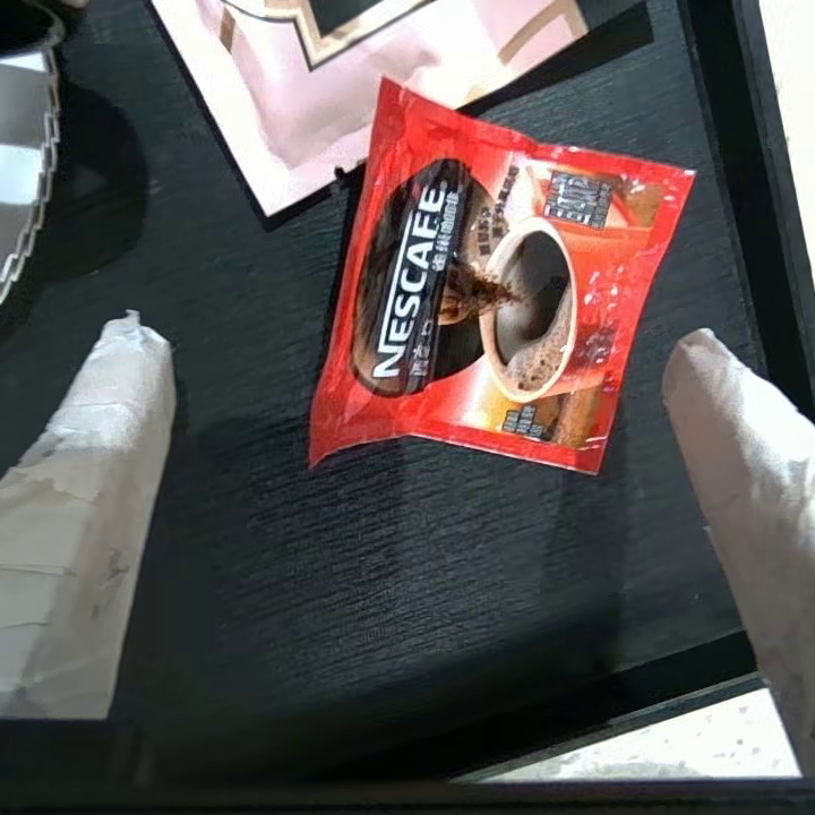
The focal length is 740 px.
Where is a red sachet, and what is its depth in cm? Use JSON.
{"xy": [512, 228], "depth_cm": 13.6}
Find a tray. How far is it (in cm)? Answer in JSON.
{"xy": [431, 609], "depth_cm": 15.4}
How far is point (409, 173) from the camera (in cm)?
13.1
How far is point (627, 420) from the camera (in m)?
0.148
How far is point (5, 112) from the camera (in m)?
0.124
